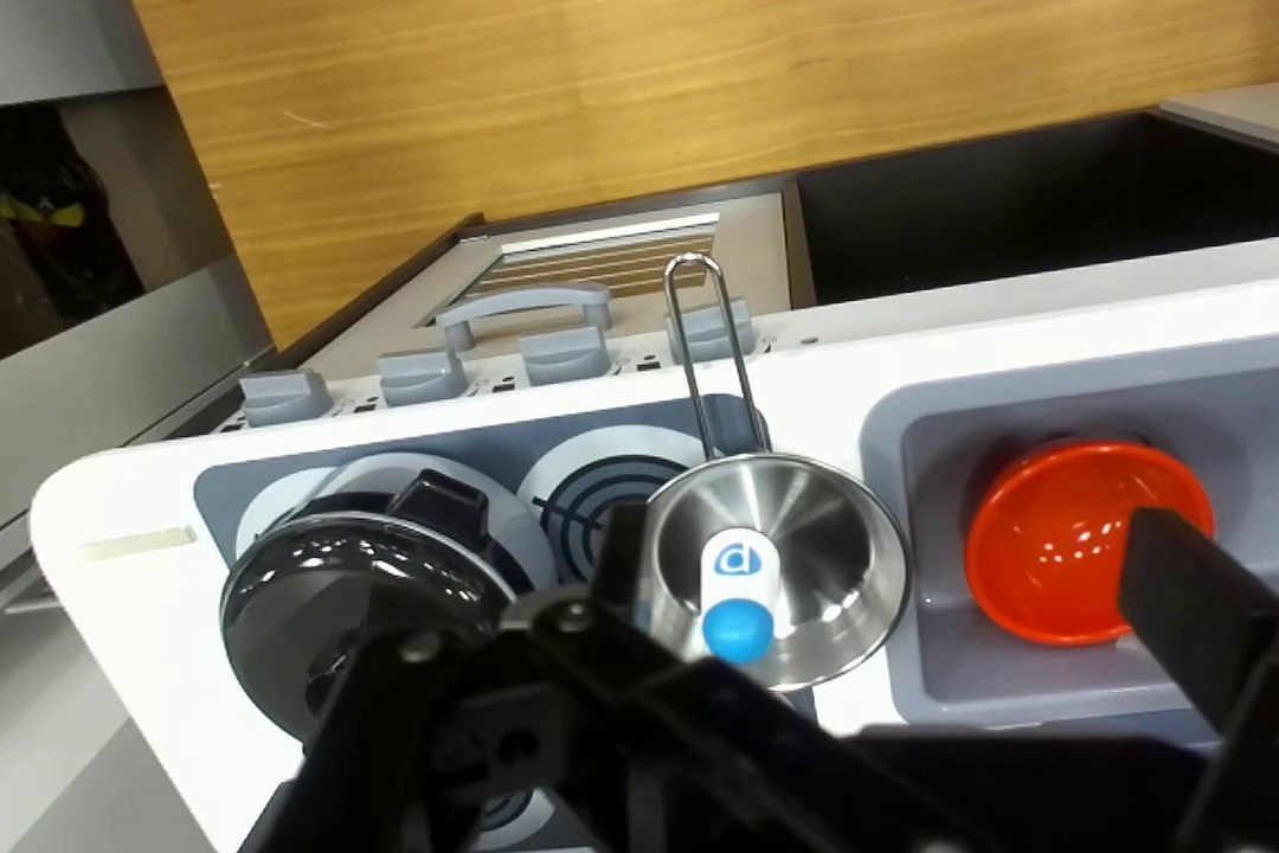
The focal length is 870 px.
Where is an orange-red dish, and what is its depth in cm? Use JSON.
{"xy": [1048, 533], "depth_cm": 43.2}
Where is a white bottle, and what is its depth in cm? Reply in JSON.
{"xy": [740, 575], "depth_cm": 34.8}
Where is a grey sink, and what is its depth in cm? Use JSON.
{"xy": [1268, 481], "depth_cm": 44.1}
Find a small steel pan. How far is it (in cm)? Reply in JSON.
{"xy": [841, 520], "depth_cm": 37.3}
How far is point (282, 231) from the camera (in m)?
0.88
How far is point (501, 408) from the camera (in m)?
0.36
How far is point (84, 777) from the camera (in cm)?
63.8
